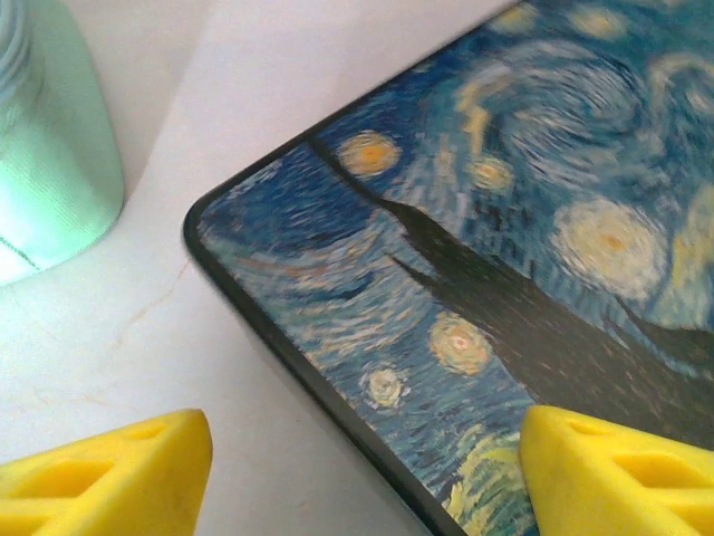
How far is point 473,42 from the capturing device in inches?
6.23

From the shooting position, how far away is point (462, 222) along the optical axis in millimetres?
122

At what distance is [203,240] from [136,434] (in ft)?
0.176

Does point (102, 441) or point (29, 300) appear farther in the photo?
point (29, 300)

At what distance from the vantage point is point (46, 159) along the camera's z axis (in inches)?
6.84

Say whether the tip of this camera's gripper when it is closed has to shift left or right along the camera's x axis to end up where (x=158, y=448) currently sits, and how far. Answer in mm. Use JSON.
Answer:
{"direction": "left", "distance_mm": 35}

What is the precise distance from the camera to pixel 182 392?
7.11 inches

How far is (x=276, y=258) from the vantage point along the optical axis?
115mm

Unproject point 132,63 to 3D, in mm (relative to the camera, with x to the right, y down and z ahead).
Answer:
(-144, -130, 277)

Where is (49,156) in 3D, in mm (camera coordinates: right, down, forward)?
(-124, -45, 175)

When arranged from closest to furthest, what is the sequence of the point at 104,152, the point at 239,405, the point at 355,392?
1. the point at 355,392
2. the point at 239,405
3. the point at 104,152

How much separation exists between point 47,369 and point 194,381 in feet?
0.207

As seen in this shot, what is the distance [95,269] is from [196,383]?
0.078 meters

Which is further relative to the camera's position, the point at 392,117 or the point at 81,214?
the point at 81,214

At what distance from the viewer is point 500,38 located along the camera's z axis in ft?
0.524

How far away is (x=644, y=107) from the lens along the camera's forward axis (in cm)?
14.5

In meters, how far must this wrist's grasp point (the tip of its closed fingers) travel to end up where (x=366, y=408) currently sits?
0.006

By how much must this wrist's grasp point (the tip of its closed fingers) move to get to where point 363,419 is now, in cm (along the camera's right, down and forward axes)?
(0.0, -0.1, 0.3)

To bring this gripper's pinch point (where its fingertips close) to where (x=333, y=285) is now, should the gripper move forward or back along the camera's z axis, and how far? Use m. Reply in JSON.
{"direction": "forward", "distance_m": 0.018}

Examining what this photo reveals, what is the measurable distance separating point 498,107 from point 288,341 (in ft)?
0.333

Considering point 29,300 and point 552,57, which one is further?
point 29,300

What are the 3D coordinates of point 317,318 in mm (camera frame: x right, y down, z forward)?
(-10, 13, 108)

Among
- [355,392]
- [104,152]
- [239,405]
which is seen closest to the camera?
[355,392]

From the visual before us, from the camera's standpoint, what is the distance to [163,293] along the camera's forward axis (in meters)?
0.201

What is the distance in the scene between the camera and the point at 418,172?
13.0 cm
